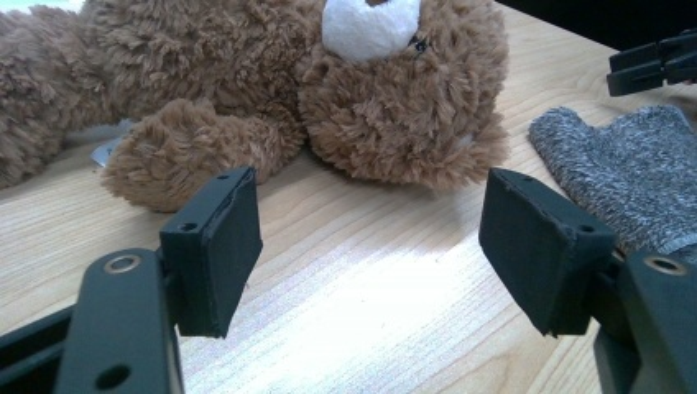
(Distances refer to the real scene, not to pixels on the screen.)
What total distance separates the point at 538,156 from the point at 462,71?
0.13 metres

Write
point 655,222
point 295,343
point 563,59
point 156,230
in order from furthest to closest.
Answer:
point 563,59 → point 655,222 → point 156,230 → point 295,343

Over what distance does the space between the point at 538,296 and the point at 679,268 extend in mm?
26

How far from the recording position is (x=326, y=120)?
0.704 ft

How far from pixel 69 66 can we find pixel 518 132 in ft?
1.03

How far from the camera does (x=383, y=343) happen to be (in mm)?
155

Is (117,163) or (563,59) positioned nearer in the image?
(117,163)

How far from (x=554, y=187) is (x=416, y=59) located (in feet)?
0.47

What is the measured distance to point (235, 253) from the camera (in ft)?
0.29

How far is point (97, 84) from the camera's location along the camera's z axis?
203 mm

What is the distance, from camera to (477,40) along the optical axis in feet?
0.61

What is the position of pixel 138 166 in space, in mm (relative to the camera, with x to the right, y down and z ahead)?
(-100, -15, 169)

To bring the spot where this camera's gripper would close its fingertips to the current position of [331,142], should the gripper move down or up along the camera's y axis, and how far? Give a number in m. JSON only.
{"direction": "up", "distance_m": 0.029}

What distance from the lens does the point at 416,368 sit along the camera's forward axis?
0.490 ft

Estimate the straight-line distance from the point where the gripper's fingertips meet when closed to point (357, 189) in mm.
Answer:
116

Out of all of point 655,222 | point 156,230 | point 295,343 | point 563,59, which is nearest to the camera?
point 295,343

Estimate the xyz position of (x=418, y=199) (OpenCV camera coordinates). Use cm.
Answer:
(4.4, 0.1, 22.4)

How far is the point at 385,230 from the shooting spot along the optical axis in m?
0.20

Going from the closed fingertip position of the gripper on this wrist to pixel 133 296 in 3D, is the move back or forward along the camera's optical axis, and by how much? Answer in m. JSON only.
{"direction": "back", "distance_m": 0.046}

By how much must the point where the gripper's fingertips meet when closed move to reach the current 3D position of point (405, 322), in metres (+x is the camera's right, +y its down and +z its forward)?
(0.021, 0.062, 0.056)

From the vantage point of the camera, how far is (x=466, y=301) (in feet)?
0.58

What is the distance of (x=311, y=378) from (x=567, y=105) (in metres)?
0.35

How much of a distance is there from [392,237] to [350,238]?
2.3 centimetres

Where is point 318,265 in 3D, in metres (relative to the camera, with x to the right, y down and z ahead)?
(-0.015, 0.034, 0.180)

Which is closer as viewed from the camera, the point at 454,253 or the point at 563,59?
the point at 454,253

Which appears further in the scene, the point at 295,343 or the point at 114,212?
the point at 114,212

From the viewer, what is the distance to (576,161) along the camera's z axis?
248mm
